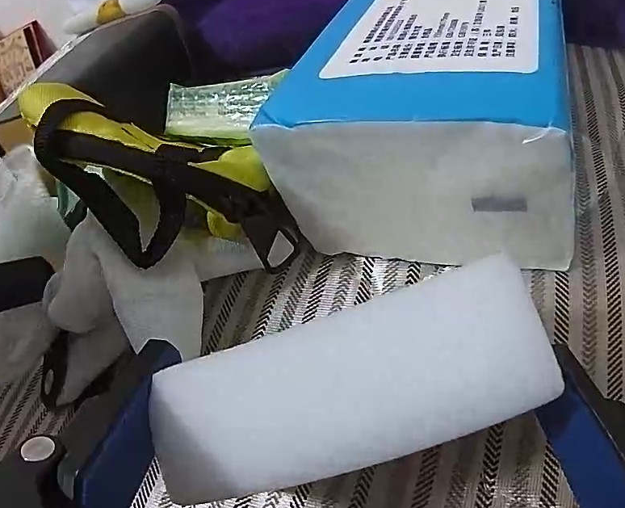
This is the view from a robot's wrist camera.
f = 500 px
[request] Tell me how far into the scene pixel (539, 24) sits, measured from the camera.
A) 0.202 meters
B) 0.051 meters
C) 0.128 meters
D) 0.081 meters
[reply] C
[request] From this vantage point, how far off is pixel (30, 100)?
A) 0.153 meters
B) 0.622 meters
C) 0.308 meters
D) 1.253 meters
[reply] A
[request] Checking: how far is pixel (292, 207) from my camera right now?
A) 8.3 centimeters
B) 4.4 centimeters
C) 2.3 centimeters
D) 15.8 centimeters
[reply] D
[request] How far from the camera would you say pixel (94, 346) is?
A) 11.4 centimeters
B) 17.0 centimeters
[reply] B
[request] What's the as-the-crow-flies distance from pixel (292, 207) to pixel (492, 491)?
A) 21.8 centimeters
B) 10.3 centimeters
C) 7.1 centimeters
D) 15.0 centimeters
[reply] B
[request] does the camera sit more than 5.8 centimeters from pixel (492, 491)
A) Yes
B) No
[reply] A
